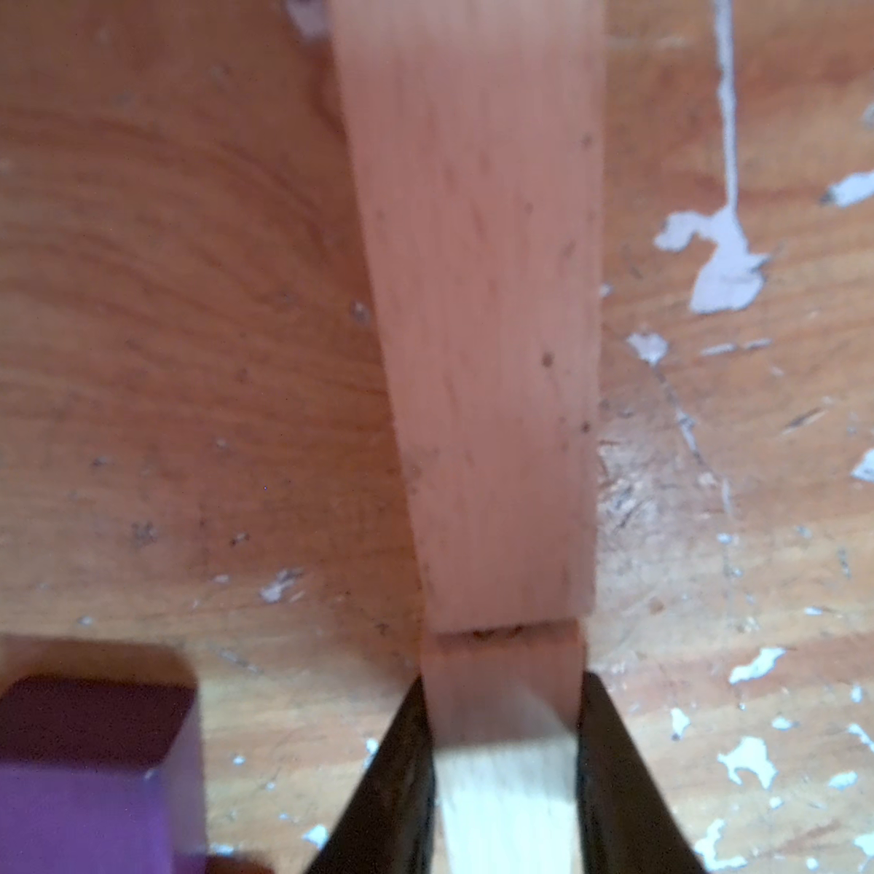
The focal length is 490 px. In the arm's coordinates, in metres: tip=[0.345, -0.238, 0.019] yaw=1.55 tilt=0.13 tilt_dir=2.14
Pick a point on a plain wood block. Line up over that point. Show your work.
Plain wood block: pixel (505, 787)
Where the gripper would land: (505, 699)
Error right in the picture ≈ -0.002 m
Error up in the picture ≈ 0.001 m
Picture right, in the arm's axes = (cos(yaw), sin(yaw)) = (cos(1.55), sin(1.55)) = (0.021, 1.000)
Picture up, in the arm's axes = (-sin(yaw), cos(yaw)) = (-1.000, 0.021)
Move = error right · picture right + error up · picture up = -0.002 · (0.021, 1.000) + 0.001 · (-1.000, 0.021) = (-0.001, -0.002) m
Goal = tip + move = (0.345, -0.238) + (-0.001, -0.002) = (0.344, -0.240) m
Length of the move = √((-0.001)² + (-0.002)²) = 0.002 m
Already lined up (within 0.02 m)? 0.002 < 0.02, so yes
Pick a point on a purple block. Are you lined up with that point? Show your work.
Purple block: pixel (78, 763)
Where the gripper would land: (505, 699)
Error right in the picture ≈ -0.069 m
Error up in the picture ≈ 0.008 m (as if seen from straight overhead; perspective puts the point's pixel below the landing spot)
Picture right, in the arm's axes = (cos(yaw), sin(yaw)) = (cos(1.55), sin(1.55)) = (0.021, 1.000)
Picture up, in the arm's axes = (-sin(yaw), cos(yaw)) = (-1.000, 0.021)
Move = error right · picture right + error up · picture up = -0.069 · (0.021, 1.000) + 0.008 · (-1.000, 0.021) = (-0.009, -0.069) m
Goal = tip + move = (0.345, -0.238) + (-0.009, -0.069) = (0.336, -0.307) m
Length of the move = √((-0.009)² + (-0.069)²) = 0.070 m
Lined up (within 0.02 m)? 0.070 ≥ 0.02, so no
